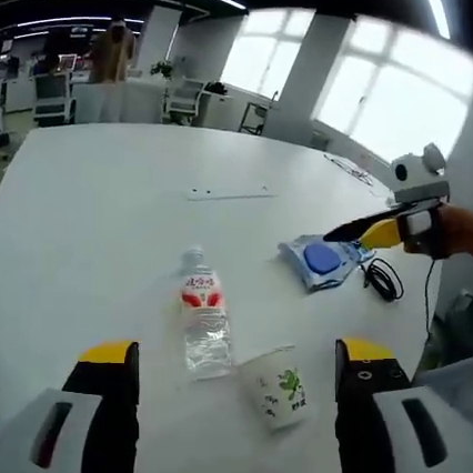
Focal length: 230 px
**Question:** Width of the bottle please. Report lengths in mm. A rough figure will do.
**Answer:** roughly 47 mm

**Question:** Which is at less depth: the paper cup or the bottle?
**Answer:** the paper cup

